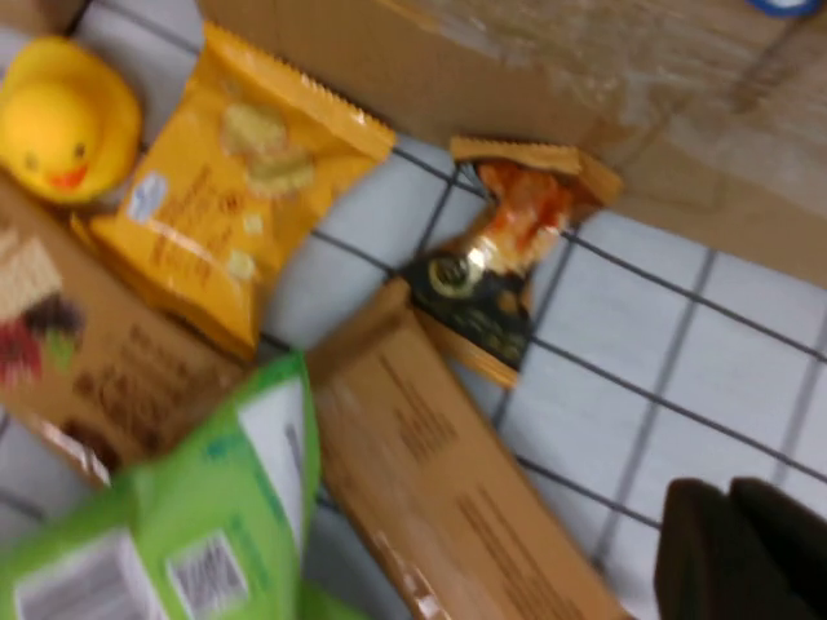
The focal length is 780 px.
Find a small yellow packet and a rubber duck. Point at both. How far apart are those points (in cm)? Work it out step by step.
Small yellow packet: pixel (226, 181), depth: about 25.5 cm
Rubber duck: pixel (65, 116), depth: about 24.0 cm
Gap in the image plane: about 4.8 cm
Depth gap = 25.5 - 24.0 = 1.5 cm
Total distance = sqrt(gap in the image plane^2 + depth gap^2) = sqrt(4.8^2 + 1.5^2) = 5.0 cm
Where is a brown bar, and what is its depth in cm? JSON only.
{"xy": [452, 491], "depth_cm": 24.7}
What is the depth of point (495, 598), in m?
0.24
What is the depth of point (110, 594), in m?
0.18
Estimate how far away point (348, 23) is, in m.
0.21
